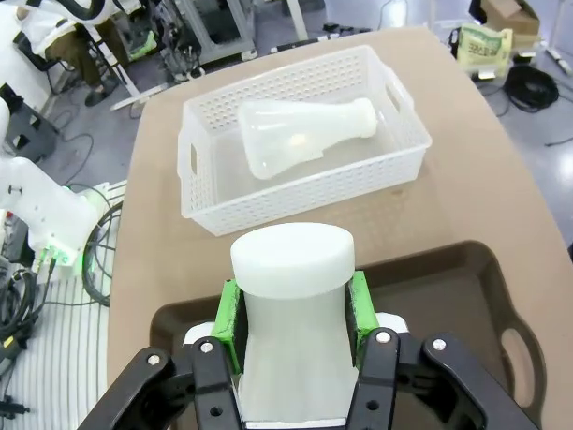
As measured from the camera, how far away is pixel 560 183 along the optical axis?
1140mm

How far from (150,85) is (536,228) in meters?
2.55

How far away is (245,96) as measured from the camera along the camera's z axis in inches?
18.43

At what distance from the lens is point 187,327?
36.5cm

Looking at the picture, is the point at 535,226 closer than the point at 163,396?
No

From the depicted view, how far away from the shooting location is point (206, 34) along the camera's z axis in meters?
1.94

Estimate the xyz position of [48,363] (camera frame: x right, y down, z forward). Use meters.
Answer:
(-0.521, 0.320, 0.556)

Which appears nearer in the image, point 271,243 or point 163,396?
point 163,396

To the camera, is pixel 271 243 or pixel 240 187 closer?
pixel 271 243

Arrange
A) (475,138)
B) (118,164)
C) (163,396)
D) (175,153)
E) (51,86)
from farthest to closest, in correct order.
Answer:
(51,86), (118,164), (175,153), (475,138), (163,396)

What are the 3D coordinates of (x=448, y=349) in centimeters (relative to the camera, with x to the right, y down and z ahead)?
(5.1, 4.2, 9.3)

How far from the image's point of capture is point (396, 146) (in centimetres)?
42.3

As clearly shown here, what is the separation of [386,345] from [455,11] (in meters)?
2.70

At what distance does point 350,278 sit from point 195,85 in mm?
586

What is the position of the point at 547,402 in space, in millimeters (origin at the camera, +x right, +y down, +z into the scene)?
(265, 189, 230)

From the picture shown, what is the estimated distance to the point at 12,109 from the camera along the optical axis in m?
1.86

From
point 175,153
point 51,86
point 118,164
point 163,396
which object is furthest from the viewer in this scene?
point 51,86

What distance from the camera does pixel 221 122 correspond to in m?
0.50

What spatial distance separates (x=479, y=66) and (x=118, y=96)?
2.52 metres

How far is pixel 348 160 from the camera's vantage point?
431 millimetres

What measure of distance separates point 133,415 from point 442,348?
0.318 ft

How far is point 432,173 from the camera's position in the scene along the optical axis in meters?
0.40

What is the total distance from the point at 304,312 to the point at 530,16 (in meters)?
2.02
